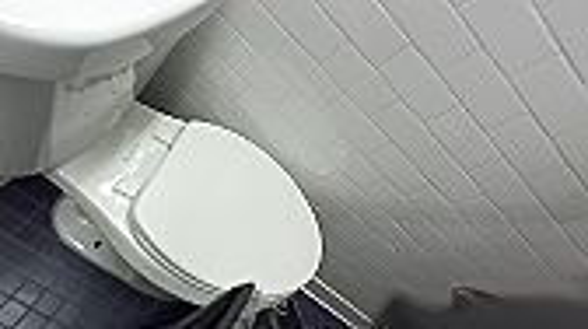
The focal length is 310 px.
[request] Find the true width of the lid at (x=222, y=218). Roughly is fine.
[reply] Close to 40 cm.
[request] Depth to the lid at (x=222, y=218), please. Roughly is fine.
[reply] I'd estimate 65 cm.
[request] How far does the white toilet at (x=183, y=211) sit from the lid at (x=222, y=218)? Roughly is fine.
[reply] Around 8 cm, point to point.
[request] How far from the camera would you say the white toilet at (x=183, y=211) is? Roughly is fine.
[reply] Roughly 60 cm from the viewpoint.
